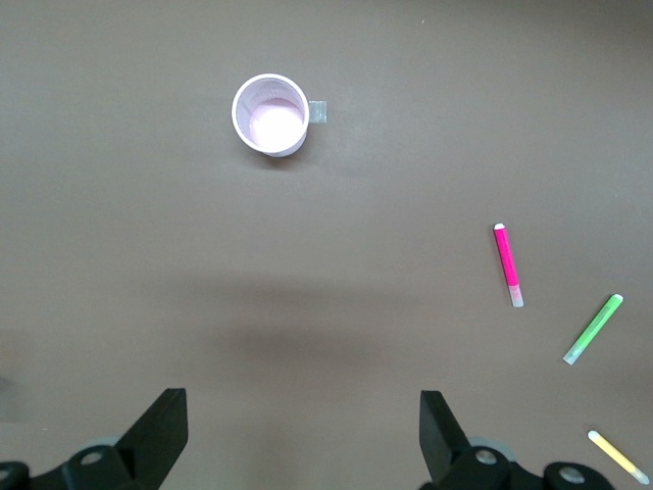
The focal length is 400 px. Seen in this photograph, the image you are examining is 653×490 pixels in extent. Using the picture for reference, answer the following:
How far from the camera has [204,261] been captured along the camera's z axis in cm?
57.9

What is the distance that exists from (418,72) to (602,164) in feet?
1.005

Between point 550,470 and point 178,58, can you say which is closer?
point 550,470

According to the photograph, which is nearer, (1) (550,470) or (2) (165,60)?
(1) (550,470)

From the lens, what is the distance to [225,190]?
1.857 ft

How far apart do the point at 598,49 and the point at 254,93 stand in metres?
0.488

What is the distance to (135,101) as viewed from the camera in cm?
54.4

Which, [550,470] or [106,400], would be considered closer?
[550,470]

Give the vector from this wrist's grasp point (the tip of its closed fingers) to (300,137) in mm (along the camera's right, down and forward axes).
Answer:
(-25, -199, 318)

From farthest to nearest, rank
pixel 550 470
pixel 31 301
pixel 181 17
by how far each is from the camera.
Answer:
1. pixel 31 301
2. pixel 181 17
3. pixel 550 470

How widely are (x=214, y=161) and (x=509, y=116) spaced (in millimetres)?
428

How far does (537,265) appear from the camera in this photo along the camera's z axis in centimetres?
59.9

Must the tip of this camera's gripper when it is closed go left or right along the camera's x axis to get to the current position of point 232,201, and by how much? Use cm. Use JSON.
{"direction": "left", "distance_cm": 13.0}

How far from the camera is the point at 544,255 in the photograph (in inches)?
23.53

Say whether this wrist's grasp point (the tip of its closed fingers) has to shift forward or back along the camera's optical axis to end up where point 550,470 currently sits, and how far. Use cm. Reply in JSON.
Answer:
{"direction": "back", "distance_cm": 6.6}

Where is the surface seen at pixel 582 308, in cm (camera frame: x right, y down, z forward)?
(39.4, 9.3, 61.2)

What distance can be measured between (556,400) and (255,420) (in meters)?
0.482

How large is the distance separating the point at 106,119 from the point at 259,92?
0.737ft

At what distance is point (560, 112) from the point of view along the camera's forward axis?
568mm

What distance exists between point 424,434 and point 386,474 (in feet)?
1.910

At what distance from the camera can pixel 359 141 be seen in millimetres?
563

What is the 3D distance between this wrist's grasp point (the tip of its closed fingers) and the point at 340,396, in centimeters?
48.2

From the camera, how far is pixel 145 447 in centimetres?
11.7

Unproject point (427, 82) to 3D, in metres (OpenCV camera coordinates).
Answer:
(0.137, -0.236, 0.555)

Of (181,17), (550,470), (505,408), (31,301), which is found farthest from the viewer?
(505,408)

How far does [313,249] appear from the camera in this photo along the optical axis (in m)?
0.583

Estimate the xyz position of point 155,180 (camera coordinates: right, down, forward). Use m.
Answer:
(-0.248, -0.099, 0.560)
